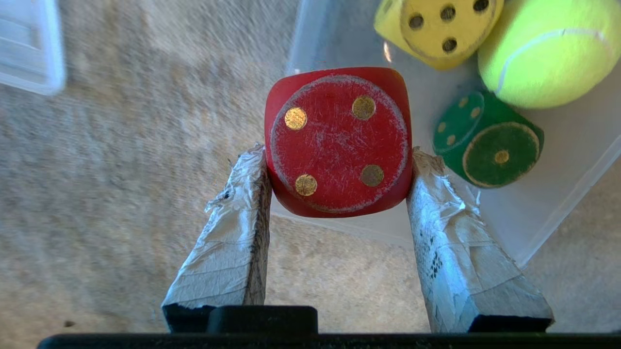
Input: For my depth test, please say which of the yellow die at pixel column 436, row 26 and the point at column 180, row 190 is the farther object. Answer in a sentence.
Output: Of the yellow die at pixel column 436, row 26 and the point at column 180, row 190, the one sitting further away is the point at column 180, row 190.
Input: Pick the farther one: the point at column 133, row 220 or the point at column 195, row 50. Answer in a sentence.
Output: When the point at column 133, row 220 and the point at column 195, row 50 are compared by camera distance, the farther is the point at column 133, row 220.
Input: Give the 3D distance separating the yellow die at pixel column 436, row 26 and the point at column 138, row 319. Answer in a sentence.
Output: Going straight from the yellow die at pixel column 436, row 26 to the point at column 138, row 319 covers 17.5 inches.
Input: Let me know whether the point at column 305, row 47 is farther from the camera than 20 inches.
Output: No
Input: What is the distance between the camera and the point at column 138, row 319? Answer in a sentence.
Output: The image puts the point at column 138, row 319 at a depth of 15.3 inches.
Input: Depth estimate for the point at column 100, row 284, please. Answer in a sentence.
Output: The camera's distance to the point at column 100, row 284 comes out to 14.2 inches.
